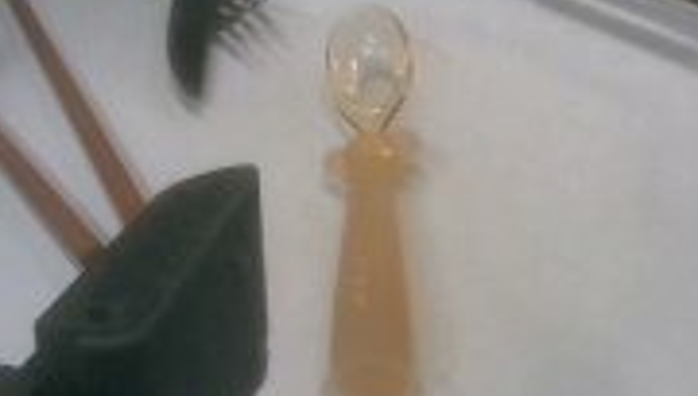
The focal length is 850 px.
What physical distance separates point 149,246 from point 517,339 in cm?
12.5

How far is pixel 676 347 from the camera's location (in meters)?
0.18

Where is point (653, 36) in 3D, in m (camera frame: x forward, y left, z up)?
(0.243, -0.092, 0.048)

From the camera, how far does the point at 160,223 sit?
8.8 cm

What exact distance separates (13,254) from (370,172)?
0.11 m

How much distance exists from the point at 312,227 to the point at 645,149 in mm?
91

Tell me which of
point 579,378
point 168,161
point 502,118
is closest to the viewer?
point 579,378

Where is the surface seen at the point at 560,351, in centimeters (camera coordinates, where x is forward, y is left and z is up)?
(18.5, -4.7, -3.4)

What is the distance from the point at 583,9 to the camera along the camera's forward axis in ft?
0.85

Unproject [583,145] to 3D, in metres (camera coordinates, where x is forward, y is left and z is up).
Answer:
(0.223, -0.064, 0.014)

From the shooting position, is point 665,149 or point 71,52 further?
point 71,52

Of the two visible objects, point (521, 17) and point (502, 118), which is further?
point (521, 17)

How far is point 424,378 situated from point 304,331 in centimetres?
3.4

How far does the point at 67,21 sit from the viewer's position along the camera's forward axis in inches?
13.28

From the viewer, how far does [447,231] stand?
0.22 m

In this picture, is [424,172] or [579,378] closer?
[579,378]

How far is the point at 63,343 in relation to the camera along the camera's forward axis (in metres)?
0.07

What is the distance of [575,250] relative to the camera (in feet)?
0.66

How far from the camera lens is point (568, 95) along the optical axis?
0.24 m

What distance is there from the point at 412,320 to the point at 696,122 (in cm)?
9.3

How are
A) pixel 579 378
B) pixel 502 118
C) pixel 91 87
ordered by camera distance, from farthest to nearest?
pixel 91 87 → pixel 502 118 → pixel 579 378

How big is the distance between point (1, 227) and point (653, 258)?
188mm

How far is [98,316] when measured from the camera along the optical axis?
7.2cm
